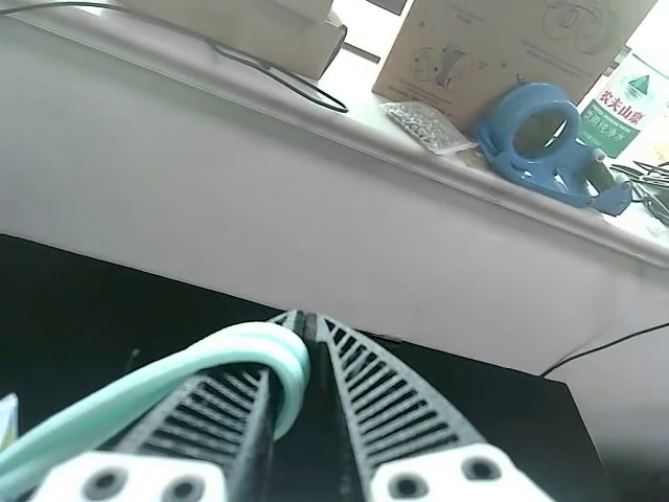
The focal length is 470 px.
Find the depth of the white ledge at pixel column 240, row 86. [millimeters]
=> 417
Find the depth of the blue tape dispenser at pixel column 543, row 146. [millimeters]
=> 524
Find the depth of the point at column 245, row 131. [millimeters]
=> 451
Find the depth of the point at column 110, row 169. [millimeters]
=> 472
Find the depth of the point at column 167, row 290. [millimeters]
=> 553
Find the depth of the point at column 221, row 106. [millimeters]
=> 432
